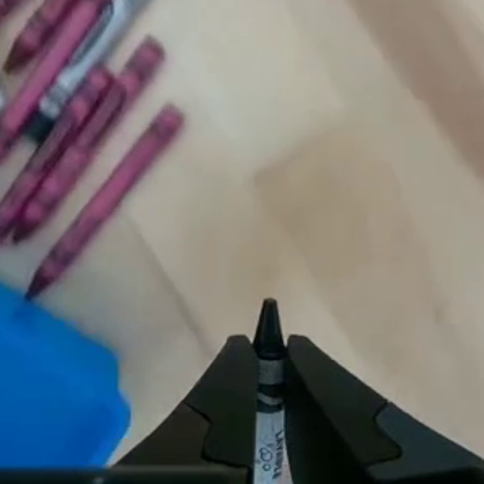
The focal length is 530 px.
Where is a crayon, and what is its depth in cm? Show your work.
Location: (145, 61)
Edge pixels: (17, 241), (158, 43)
Size in the image = sqrt((158 - 17)^2 + (241 - 43)^2) = 243 px
Real size: about 9.1 cm
Distance = focal length * real size / size in the image = 530 * 9.1 / 243 = 19.8 cm
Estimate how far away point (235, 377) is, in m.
0.08
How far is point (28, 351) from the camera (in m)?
0.15
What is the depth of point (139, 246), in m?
0.20
